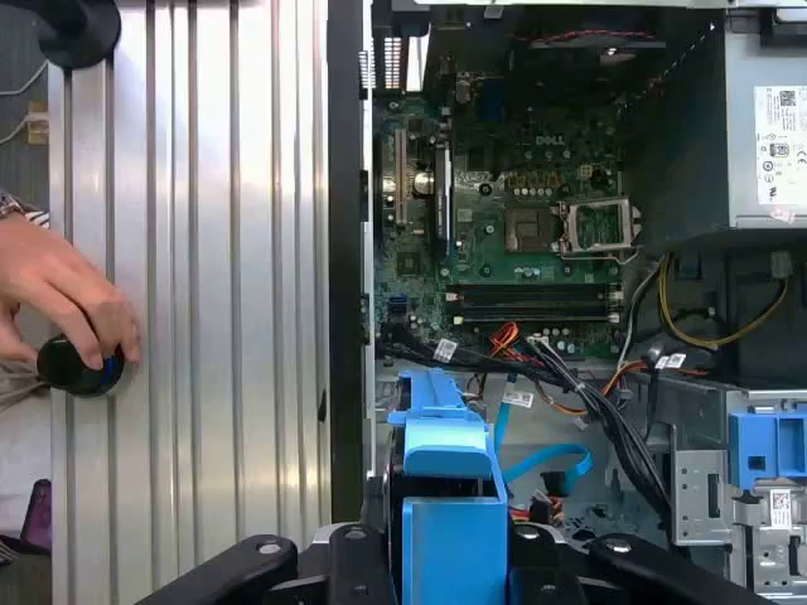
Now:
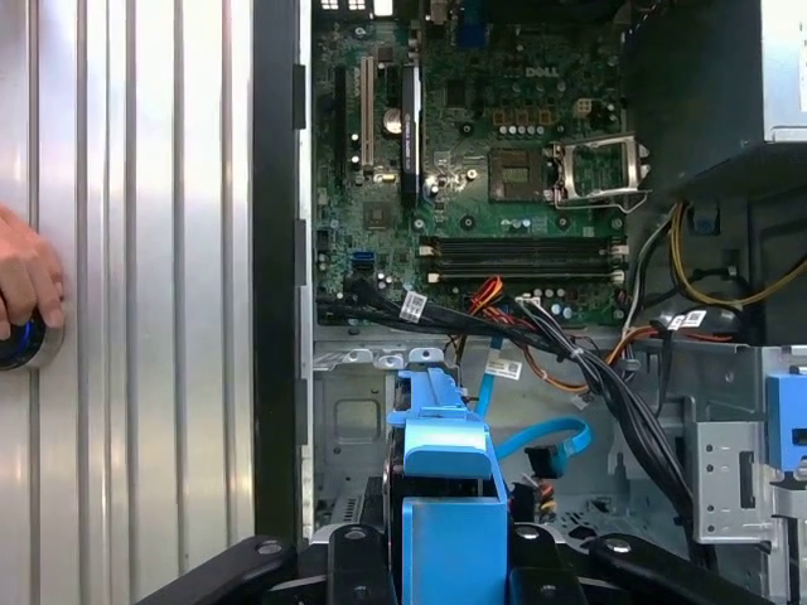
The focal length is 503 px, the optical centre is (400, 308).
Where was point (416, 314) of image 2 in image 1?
[447, 356]
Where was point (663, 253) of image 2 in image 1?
[653, 296]
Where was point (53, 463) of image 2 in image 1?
[128, 476]
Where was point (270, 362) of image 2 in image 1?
[344, 407]
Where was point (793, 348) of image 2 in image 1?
[750, 393]
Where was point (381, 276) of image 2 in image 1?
[413, 318]
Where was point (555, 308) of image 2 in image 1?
[560, 344]
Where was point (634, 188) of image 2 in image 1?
[628, 244]
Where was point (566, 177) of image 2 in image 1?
[571, 231]
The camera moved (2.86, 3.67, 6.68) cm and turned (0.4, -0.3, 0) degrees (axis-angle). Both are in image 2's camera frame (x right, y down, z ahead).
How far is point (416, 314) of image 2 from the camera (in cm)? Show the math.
Same point in image 1: (447, 356)
Lens distortion: small
With the camera's turn undone = (447, 356) rotated by (-0.4, 0.3, 0) degrees = (450, 360)
Shift in y = 360 - 314 = 46 px
Pixels from centre = 360 - 308 = 52 px
Depth = (focal length × move down - pixels from centre × move ahead) / shift = (503 × 3.67 - 52 × 6.68) / 46 = (1846.01 - 347.36) / 46 = 1498.65 / 46 = 32.6 cm
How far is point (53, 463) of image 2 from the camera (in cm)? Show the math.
Same point in image 1: (128, 476)
Lens distortion: small
With the camera's turn undone = (128, 476) rotated by (-0.4, 0.3, 0) degrees = (131, 479)
Shift in x = 131 - 53 = 78 px
Pixels from centre = 131 - 400 = -269 px
Depth = (focal length × move right - pixels from centre × move ahead) / shift = (503 × 2.86 - (-269) × 6.68) / 78 = (1438.58 - (-1796.92)) / 78 = 3235.5 / 78 = 41.5 cm
